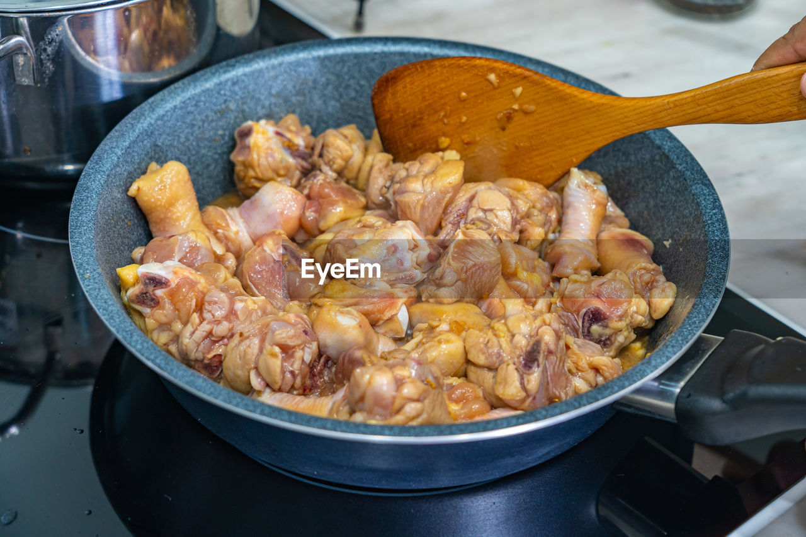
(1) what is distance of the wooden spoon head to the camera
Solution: 0.480 m
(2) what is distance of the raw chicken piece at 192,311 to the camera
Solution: 0.403 m
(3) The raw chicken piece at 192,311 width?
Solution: 0.052 m
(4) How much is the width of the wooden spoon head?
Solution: 0.058 m
